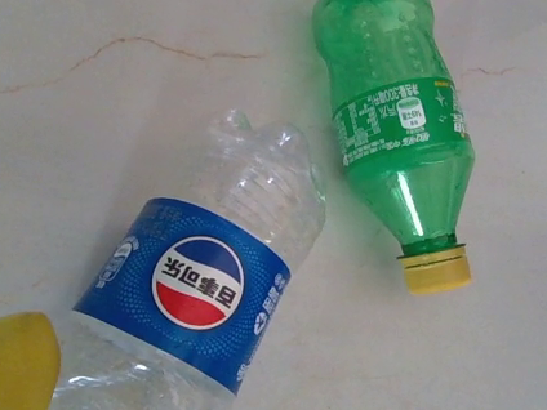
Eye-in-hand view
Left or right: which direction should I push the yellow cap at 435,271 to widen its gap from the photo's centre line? right
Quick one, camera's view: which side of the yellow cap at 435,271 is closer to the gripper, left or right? left
